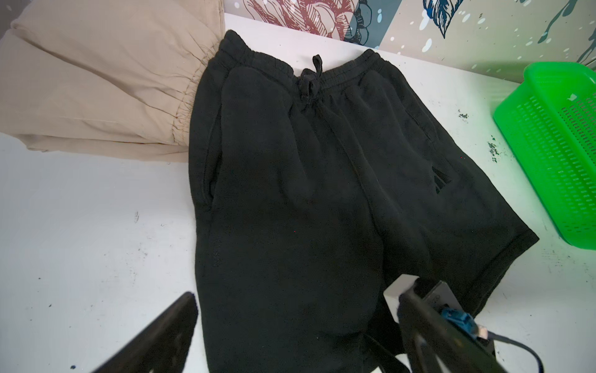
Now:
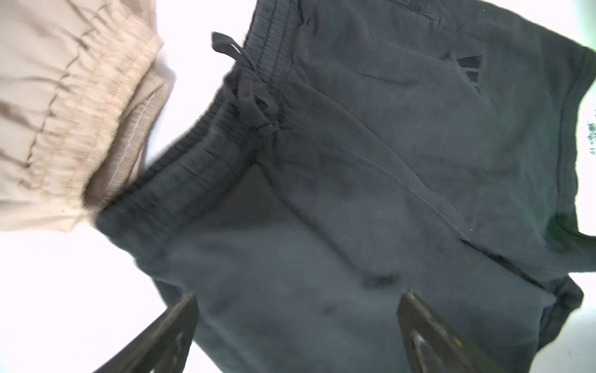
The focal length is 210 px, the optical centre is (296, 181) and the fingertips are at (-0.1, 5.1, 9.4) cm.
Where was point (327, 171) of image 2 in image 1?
[322, 141]
